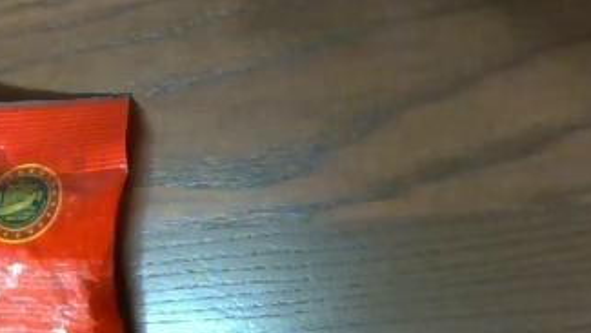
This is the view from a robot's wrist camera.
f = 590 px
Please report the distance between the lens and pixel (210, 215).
Around 20.0 centimetres
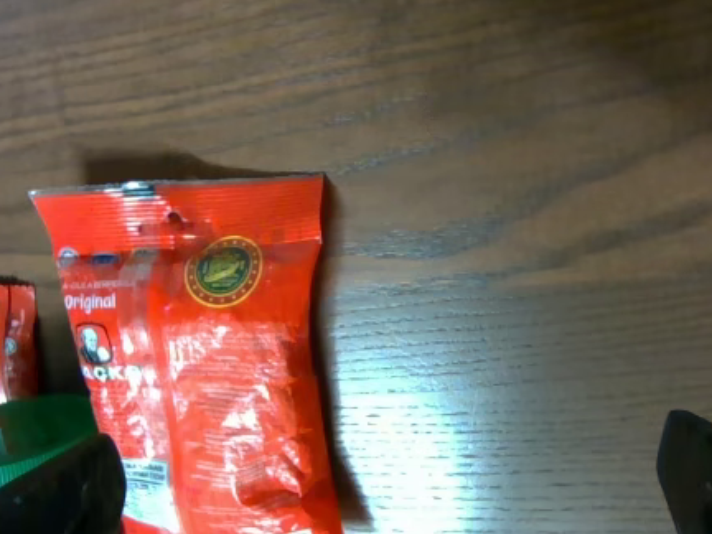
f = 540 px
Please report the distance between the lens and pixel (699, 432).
Around 8.1 centimetres
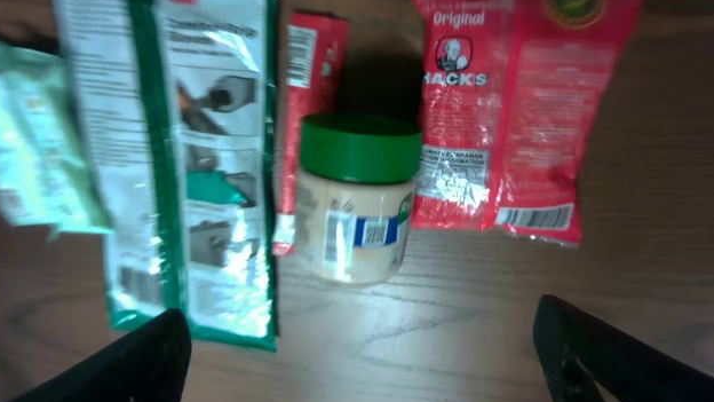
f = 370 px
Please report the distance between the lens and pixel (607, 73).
Around 18.1 centimetres
